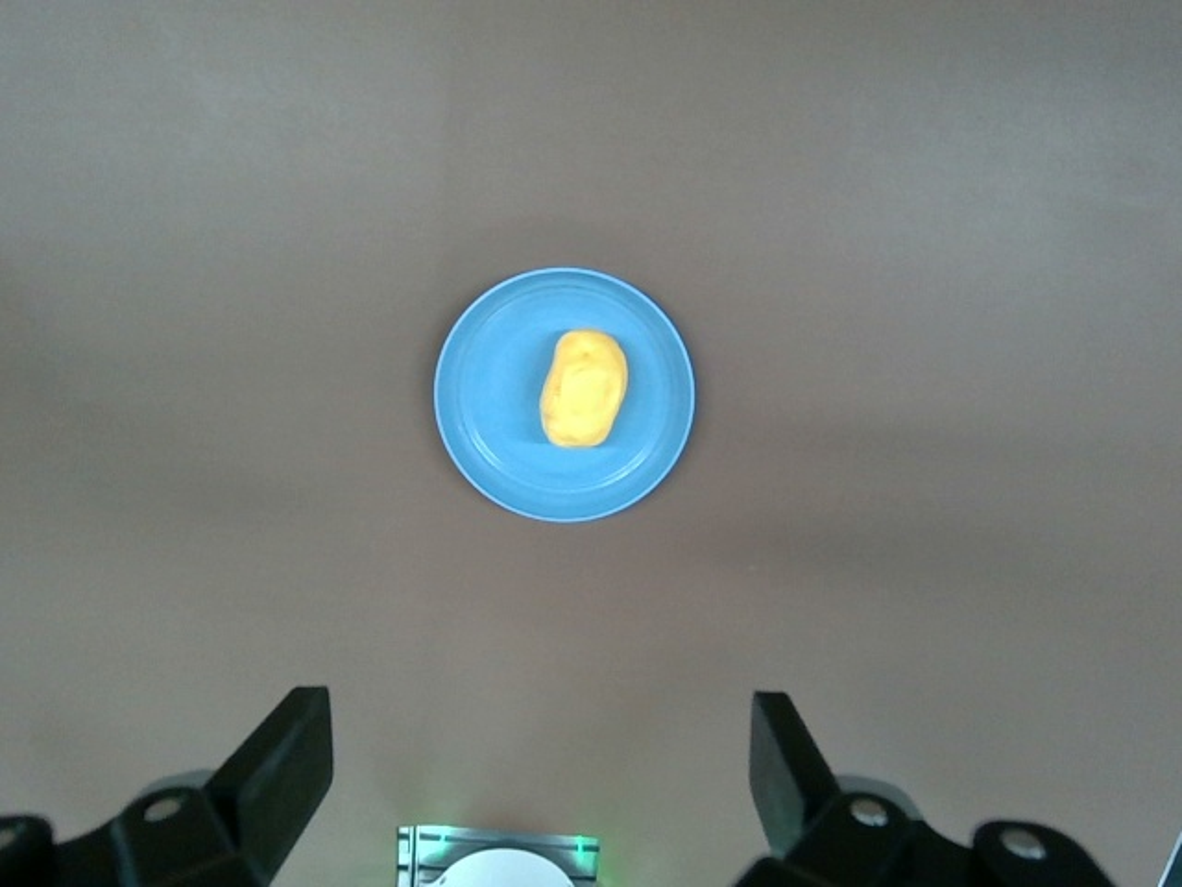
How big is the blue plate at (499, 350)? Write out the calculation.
Real size ≈ 19.8 cm
Endpoints: (434, 395), (693, 395)
Size in pixels = 693 − 434 = 259 px
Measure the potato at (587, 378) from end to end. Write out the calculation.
Real size ≈ 8.6 cm
Endpoints: (567, 446), (601, 333)
Size in pixels = √((601 − 567)² + (446 − 333)²) = 118 px
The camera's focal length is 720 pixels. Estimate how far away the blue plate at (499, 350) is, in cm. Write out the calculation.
Depth = focal length × real size / size in pixels = 720 × 19.8 / 259 = 55.0 cm
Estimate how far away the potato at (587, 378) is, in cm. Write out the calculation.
Depth = focal length × real size / size in pixels = 720 × 8.6 / 118 = 52.5 cm
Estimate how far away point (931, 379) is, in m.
0.564
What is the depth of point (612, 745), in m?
0.657
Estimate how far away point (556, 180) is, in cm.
52.1
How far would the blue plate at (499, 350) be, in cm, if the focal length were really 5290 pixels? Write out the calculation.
Depth = focal length × real size / size in pixels = 5290 × 19.8 / 259 = 404.4 cm
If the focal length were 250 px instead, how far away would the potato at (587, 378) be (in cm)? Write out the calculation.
Depth = focal length × real size / size in pixels = 250 × 8.6 / 118 = 18.2 cm
